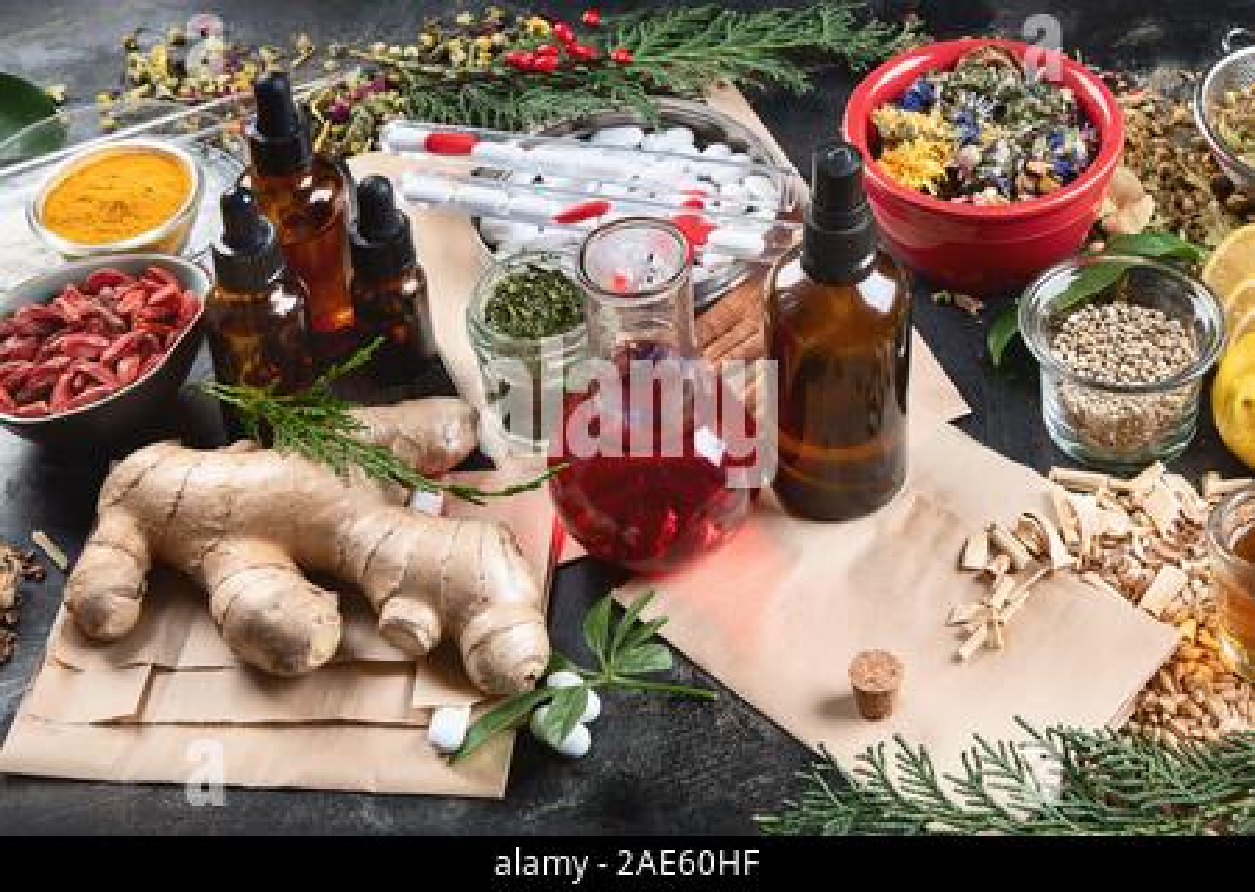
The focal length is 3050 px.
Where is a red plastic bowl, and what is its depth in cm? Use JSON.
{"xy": [985, 227], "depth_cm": 111.1}
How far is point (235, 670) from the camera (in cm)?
102.7
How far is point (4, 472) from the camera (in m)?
1.111
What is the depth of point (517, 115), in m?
1.214
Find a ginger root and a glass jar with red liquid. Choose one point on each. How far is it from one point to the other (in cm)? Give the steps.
Ginger root: pixel (313, 533), depth: about 103.7 cm
Glass jar with red liquid: pixel (648, 413), depth: about 103.3 cm
Difference in the image plane: about 12.1 cm
Depth difference = 103.7 - 103.3 = 0.4 cm
Distance = sqrt(difference in the image plane^2 + depth difference^2) = sqrt(12.1^2 + 0.4^2) = 12.1 cm
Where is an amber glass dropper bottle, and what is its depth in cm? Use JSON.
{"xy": [838, 352], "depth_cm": 102.3}
